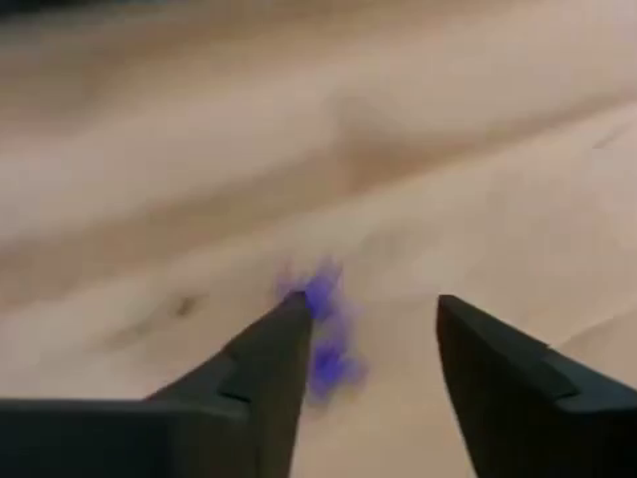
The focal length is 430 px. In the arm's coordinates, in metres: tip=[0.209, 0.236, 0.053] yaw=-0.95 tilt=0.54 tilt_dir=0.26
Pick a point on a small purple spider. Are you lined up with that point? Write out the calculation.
Small purple spider: pixel (335, 369)
Where the gripper would land: (334, 314)
Error right in the image ~ 0.000 m
Error up in the image ~ -0.021 m
Image right, in the arm's axes = (cos(yaw), sin(yaw)) = (cos(-0.95), sin(-0.95)) = (0.582, -0.813)
Image up, in the arm's axes = (-sin(yaw), cos(yaw)) = (0.813, 0.582)
Move = error right * image right + error up * image up = 0.000 * (0.582, -0.813) + (-0.021) * (0.813, 0.582) = (-0.017, -0.012) m
Goal = tip + move = (0.209, 0.236) + (-0.017, -0.012) = (0.192, 0.224) m
Distance to move = sqrt((-0.017)**2 + (-0.012)**2) = 0.021 m
Lined up (within 0.02 m)? 0.021 >= 0.02, so no
